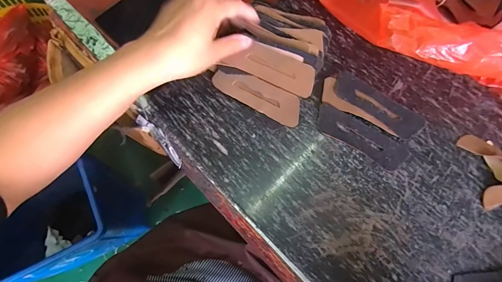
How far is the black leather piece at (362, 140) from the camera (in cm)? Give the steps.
Edges: (318, 115), (405, 160)
Actual span ≈ 12.6 cm
Span in pixels = √((405 − 318)² + (160 − 115)²) = 98 px
Focal length ≈ 290 px
Distance from the camera = focal length × actual span / span in pixels = 290 × 12.6 / 98 = 37.3 cm
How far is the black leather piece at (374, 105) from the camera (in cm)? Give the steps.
Edges: (336, 79), (420, 129)
Actual span ≈ 12.8 cm
Span in pixels = √((420 − 336)² + (129 − 79)²) = 98 px
Distance from the camera = focal length × actual span / span in pixels = 290 × 12.8 / 98 = 37.9 cm
